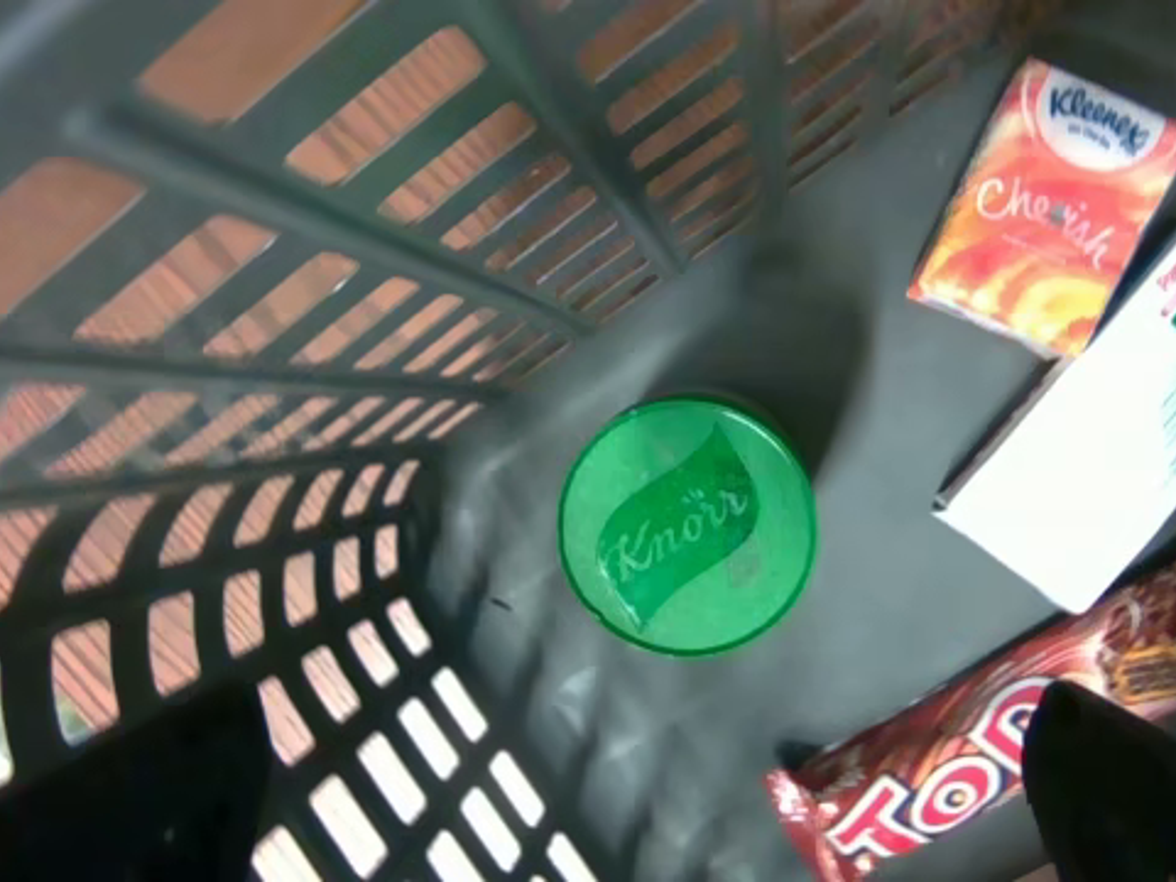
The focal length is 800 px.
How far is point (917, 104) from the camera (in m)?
0.24
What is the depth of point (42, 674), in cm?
15.2
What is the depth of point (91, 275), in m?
0.09
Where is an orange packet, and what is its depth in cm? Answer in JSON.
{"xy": [1079, 158], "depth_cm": 22.7}
